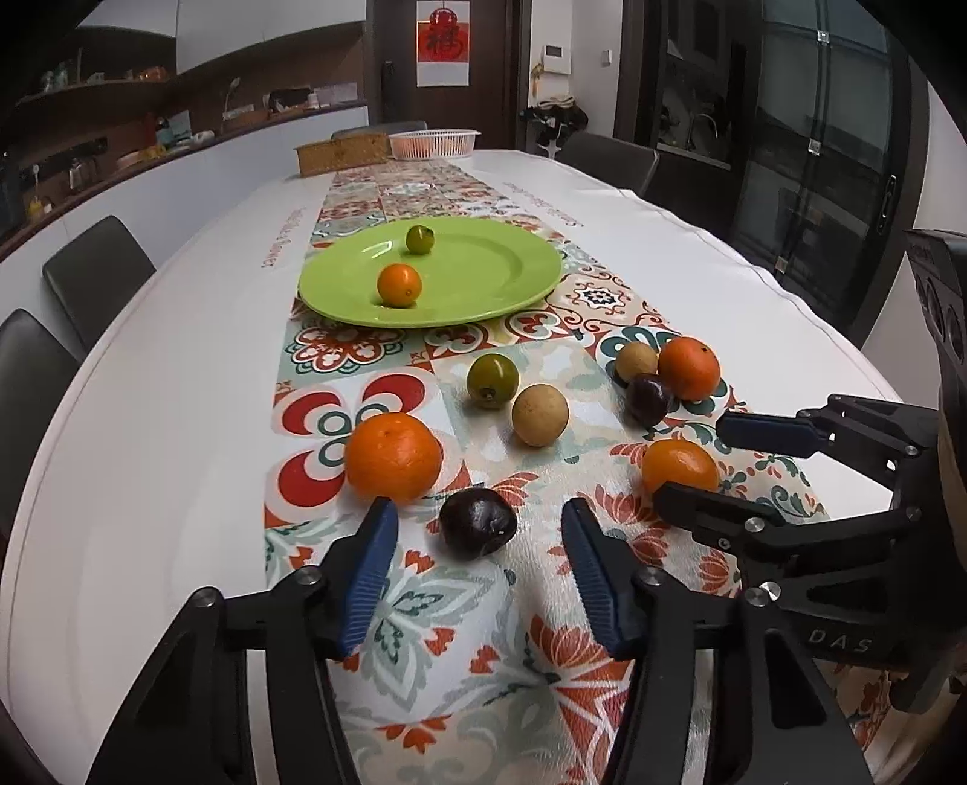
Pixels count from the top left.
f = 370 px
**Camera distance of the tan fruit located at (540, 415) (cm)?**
16.4 cm

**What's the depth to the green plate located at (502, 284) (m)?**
0.278 m

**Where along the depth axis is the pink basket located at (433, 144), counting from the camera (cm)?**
80.5 cm

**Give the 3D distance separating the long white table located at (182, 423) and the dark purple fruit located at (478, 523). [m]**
0.202 m

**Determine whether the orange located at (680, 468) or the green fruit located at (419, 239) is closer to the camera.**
the orange

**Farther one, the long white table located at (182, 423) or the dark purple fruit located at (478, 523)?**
the long white table

